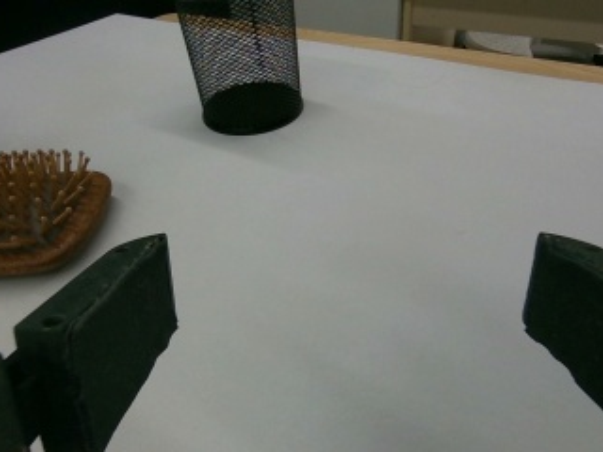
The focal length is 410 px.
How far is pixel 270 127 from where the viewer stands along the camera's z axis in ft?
1.021

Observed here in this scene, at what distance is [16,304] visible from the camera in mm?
204

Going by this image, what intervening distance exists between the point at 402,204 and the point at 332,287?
72mm

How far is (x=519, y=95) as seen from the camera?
32.1 cm

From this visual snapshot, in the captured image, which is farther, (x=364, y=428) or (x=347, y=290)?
(x=347, y=290)

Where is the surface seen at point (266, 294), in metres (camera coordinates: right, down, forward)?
(-0.016, 0.032, 0.194)

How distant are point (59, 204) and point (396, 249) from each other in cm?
18.1

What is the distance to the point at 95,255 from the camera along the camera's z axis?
22.6cm

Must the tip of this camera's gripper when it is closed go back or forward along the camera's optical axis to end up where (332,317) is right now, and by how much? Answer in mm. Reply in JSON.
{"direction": "forward", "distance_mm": 69}

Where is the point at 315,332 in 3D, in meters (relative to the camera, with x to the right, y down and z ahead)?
(0.006, 0.046, 0.176)

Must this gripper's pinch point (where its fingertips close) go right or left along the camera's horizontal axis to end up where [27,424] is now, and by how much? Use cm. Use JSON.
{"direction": "left", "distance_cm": 5.2}

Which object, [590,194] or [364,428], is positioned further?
[590,194]

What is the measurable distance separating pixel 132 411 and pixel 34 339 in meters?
0.114

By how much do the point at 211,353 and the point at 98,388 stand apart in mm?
110

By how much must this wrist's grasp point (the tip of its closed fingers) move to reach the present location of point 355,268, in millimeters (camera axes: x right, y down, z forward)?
(14, 15, 90)

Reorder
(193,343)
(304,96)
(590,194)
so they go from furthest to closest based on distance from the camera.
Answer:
(304,96)
(590,194)
(193,343)

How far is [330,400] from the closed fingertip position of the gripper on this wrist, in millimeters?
72

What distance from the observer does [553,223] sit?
0.694ft

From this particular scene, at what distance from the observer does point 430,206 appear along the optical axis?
23.1cm

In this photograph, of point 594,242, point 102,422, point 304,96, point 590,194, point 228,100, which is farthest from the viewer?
point 304,96

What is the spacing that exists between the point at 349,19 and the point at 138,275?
1.568m

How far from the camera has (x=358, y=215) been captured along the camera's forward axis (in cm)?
23.0

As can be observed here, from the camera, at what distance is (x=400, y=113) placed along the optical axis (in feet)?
1.030

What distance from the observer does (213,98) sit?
0.299 metres

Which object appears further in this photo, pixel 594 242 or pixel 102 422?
pixel 594 242

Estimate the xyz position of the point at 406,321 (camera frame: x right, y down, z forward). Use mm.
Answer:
(45, 41, 176)

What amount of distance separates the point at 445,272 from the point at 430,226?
0.032 meters
